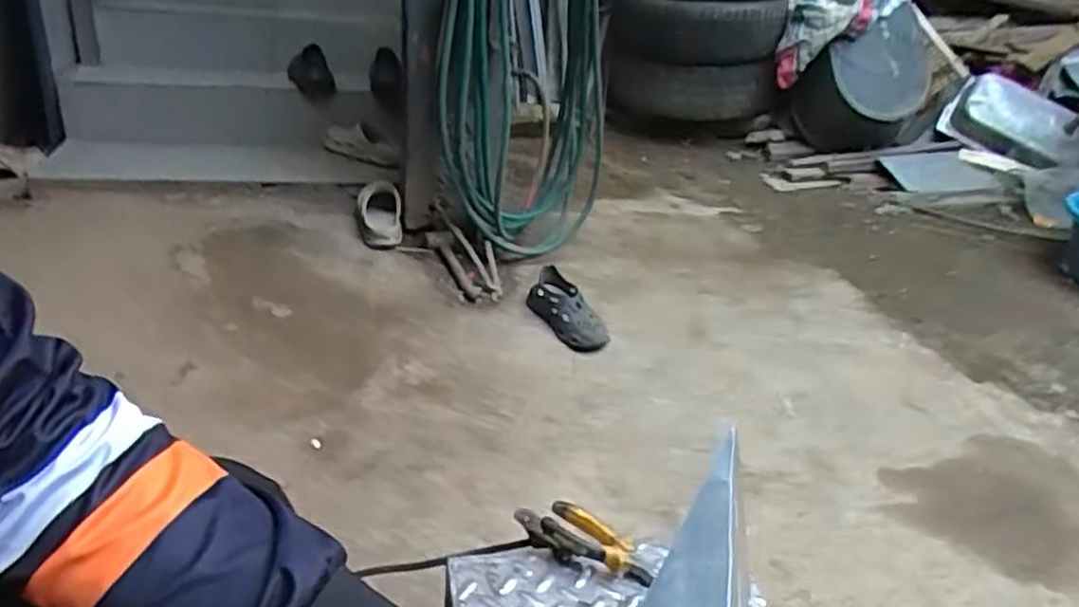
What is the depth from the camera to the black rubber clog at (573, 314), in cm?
179.6
